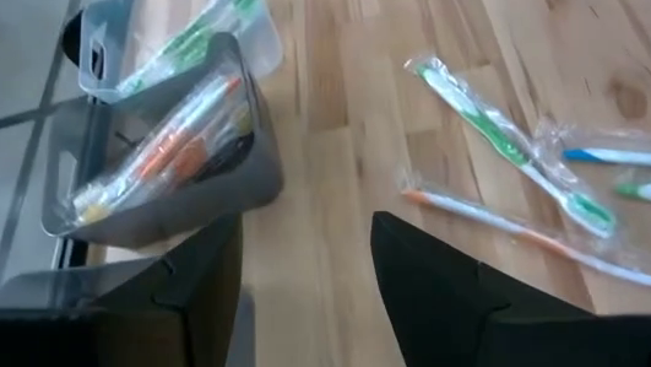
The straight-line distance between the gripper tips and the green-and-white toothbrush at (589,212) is 24.8 centimetres.
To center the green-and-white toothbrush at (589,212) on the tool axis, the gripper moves 19.6 centimetres right and 6.3 centimetres down.
